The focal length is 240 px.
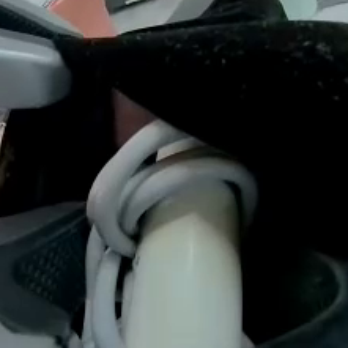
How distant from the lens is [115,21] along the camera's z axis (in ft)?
8.466

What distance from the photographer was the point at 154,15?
2.109 metres

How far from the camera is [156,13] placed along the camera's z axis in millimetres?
2120

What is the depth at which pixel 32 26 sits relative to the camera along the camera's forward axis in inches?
3.66

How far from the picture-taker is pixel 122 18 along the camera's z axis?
2514mm

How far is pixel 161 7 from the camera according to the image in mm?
2125

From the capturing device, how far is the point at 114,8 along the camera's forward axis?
274.8cm

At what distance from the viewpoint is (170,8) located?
2.023m
